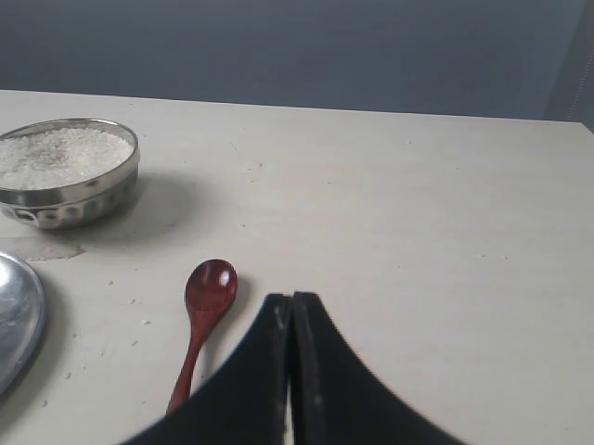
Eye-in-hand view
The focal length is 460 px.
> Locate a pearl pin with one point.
This photo doesn't show any pearl pin.
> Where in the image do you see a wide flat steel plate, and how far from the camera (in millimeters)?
(14, 321), 326 mm
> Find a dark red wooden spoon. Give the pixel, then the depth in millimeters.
(203, 315), 329 mm
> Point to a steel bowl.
(67, 174)
